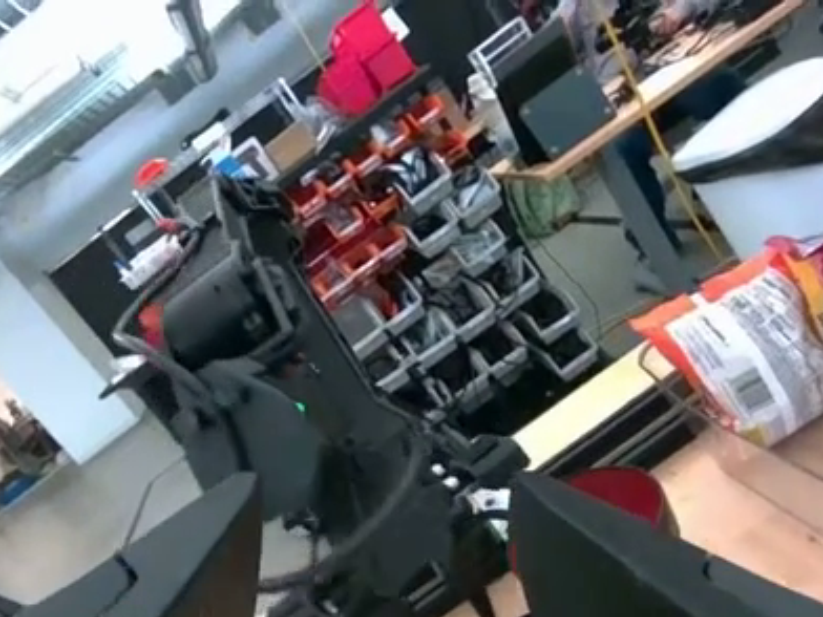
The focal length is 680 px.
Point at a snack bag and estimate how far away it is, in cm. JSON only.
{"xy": [769, 378], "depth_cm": 46.0}
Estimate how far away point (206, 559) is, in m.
0.073
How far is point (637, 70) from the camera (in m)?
2.216
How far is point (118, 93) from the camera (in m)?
4.468
